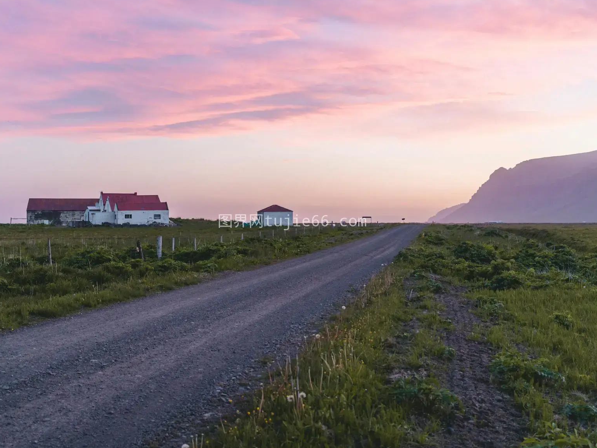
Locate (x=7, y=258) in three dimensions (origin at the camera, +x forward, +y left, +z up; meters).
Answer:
(23.34, 15.20, -1.81)

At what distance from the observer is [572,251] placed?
1177 inches

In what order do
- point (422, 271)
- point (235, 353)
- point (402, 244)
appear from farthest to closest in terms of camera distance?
point (402, 244), point (422, 271), point (235, 353)

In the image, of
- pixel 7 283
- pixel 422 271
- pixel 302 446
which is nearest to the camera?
pixel 302 446

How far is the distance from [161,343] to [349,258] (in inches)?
755

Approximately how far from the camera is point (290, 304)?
13301 millimetres

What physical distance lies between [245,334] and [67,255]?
18920mm

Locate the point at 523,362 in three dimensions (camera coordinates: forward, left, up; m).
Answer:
(7.70, -3.77, -2.32)

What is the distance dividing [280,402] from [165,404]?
1650mm

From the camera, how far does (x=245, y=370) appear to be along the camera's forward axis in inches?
303

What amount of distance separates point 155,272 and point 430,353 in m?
12.8

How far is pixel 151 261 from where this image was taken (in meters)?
22.0

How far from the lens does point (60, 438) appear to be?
524 centimetres

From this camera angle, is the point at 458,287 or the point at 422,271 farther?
the point at 422,271

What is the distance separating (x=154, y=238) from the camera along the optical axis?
52.1 metres

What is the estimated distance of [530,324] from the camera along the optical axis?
440 inches

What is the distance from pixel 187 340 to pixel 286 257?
1823 centimetres

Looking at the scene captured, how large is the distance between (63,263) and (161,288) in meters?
7.75

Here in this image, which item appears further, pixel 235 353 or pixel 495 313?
pixel 495 313

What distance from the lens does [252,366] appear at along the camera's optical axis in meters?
7.88

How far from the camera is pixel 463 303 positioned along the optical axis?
1418 cm

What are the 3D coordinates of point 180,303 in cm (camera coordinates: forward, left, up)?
(1327, 347, -233)
